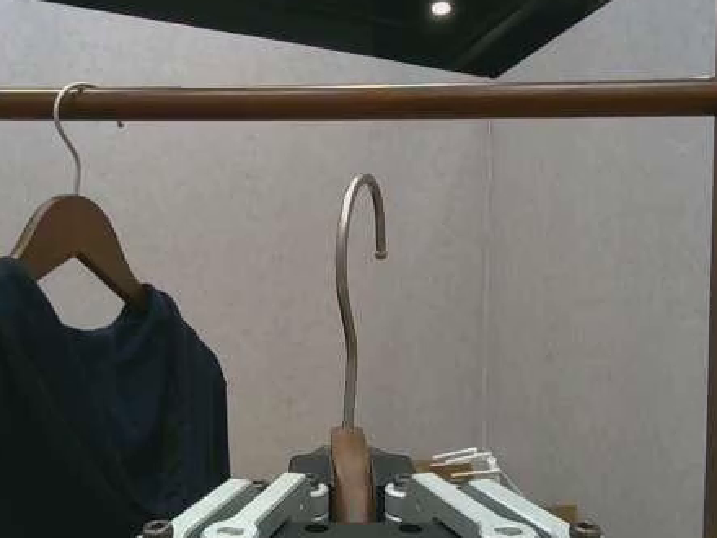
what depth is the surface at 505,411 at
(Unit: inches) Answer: about 83.6 inches
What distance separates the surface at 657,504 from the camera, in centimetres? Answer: about 149.5 centimetres
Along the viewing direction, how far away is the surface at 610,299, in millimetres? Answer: about 1725 millimetres
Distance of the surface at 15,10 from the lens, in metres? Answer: about 1.886 metres
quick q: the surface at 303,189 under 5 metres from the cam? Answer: yes
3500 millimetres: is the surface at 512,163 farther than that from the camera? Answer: no
